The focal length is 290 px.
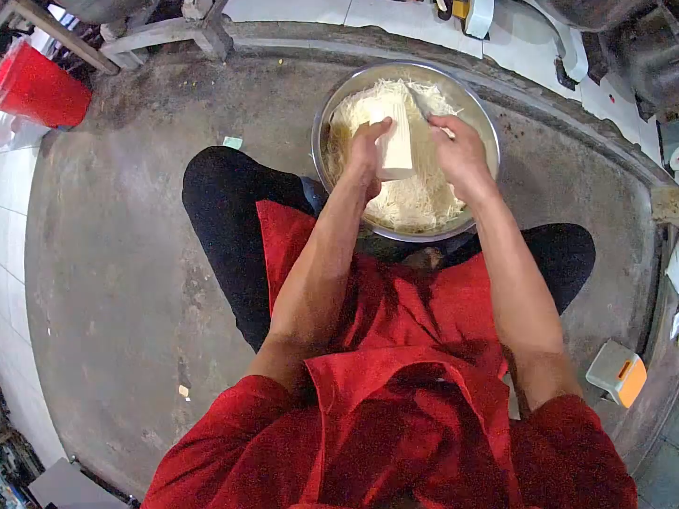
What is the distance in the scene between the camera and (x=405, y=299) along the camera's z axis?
482 mm

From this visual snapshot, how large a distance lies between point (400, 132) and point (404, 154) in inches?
1.54

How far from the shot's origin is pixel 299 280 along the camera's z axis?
0.39 m

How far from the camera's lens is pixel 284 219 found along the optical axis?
1.429ft

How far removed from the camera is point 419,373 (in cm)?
22.8

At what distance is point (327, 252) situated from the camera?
0.40 metres

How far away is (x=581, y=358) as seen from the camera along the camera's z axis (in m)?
0.89

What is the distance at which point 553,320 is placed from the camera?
0.29m

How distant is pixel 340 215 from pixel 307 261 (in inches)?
3.17

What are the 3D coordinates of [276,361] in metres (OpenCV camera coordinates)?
(-0.071, 0.118, 0.302)

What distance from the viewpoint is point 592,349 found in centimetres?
86.5

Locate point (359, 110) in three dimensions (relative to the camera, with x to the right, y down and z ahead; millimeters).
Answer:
(36, -291, 533)

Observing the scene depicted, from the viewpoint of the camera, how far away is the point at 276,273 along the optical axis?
1.366ft

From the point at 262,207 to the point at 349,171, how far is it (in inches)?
5.43

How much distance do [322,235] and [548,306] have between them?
33.0 cm

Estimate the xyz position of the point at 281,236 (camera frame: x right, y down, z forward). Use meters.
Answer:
(-0.085, -0.026, 0.414)
